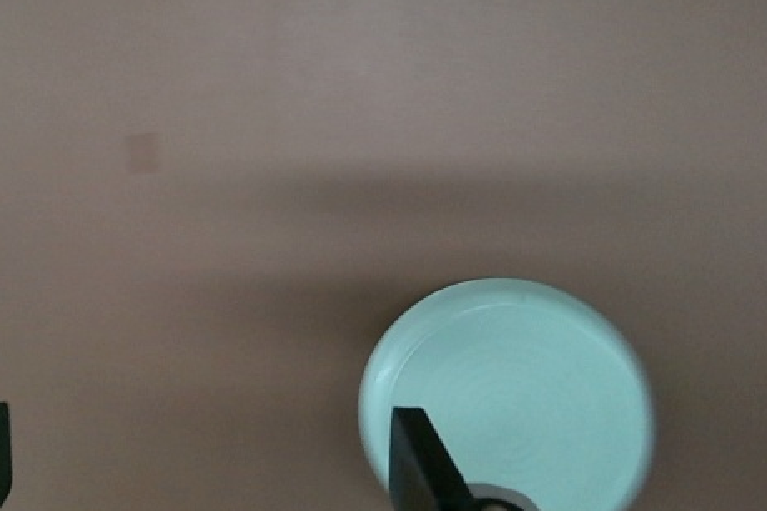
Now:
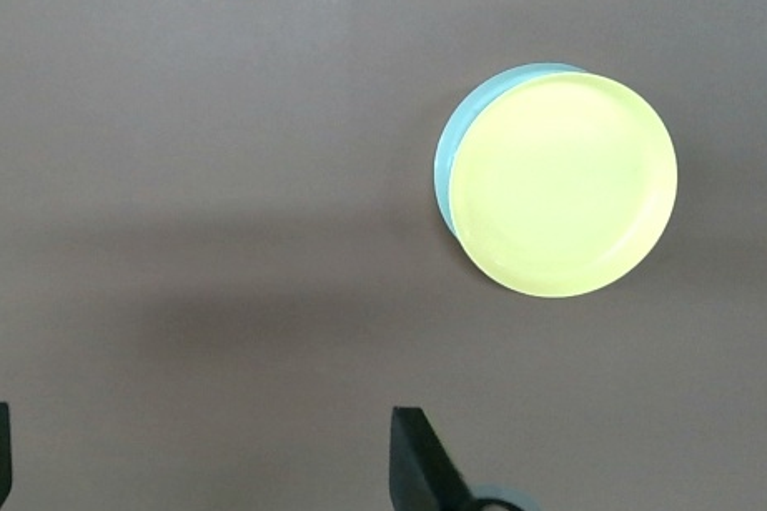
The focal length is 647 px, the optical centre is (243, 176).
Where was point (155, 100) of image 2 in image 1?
[53, 288]
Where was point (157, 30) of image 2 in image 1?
[54, 216]
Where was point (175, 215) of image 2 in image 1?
[73, 410]
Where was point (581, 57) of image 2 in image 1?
[552, 284]
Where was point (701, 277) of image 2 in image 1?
out of view
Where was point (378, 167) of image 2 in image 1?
[292, 387]
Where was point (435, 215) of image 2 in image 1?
[361, 450]
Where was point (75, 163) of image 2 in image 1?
out of view
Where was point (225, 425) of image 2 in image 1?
out of view
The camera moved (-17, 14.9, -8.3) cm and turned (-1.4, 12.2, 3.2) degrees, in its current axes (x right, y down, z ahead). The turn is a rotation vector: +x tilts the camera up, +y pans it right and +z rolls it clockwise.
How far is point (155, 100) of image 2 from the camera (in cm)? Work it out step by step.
Same point in image 1: (53, 288)
Lens distortion: small
Without the rotation = (53, 288) rotated by (1.4, -12.2, -3.2) degrees = (-101, 297)
Parallax in x = -101 − 155 = -256 px
Pixels from centre = -101 − 243 = -344 px
Depth = (focal length × move right − pixels from centre × move ahead) / parallax = (647 × (-17) − (-344) × (-8.3)) / (-256) = (-10999 − 2855.2) / (-256) = -13854.2 / (-256) = 54.1 cm
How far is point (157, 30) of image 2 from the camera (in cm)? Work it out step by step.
Same point in image 1: (54, 216)
Lens distortion: small
Without the rotation = (54, 216) rotated by (1.4, -12.2, -3.2) degrees = (-105, 219)
Parallax in x = -105 − 157 = -262 px
Pixels from centre = -105 − 243 = -348 px
Depth = (focal length × move right − pixels from centre × move ahead) / parallax = (647 × (-17) − (-348) × (-8.3)) / (-262) = (-10999 − 2888.4) / (-262) = -13887.4 / (-262) = 53.0 cm
